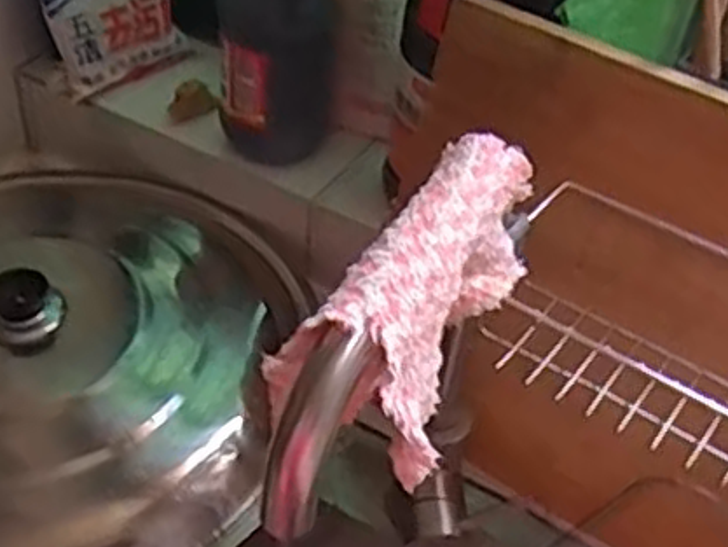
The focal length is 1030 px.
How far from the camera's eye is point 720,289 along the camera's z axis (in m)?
0.58

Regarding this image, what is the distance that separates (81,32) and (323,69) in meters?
0.22

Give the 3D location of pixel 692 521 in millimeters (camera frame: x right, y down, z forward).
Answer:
(208, 157, 653)

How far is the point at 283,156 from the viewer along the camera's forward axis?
801mm

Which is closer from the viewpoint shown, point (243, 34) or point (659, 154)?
point (659, 154)

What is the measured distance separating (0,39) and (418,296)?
23.39 inches

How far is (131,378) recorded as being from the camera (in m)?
0.76

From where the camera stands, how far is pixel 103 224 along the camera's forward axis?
2.752ft

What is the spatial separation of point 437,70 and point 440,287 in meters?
0.24

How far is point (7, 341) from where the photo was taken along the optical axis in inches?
26.56

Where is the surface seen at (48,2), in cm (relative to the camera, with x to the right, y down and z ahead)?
(-25.2, -21.6, 81.3)

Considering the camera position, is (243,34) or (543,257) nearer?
(543,257)

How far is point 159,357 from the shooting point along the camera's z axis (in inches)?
31.06

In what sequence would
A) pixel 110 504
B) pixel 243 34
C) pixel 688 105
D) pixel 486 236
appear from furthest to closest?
pixel 243 34, pixel 110 504, pixel 688 105, pixel 486 236

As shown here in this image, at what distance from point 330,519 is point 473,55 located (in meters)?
0.36

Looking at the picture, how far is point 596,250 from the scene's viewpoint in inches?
23.59

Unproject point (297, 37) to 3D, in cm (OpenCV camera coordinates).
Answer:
(-4.8, -17.0, 73.7)

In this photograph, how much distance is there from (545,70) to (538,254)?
0.11m

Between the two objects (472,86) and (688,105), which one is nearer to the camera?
(688,105)

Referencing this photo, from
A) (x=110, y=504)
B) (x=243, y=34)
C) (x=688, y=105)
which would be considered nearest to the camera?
(x=688, y=105)

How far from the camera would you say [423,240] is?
0.44 m

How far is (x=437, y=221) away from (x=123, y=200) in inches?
17.89

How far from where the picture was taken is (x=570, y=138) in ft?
2.02
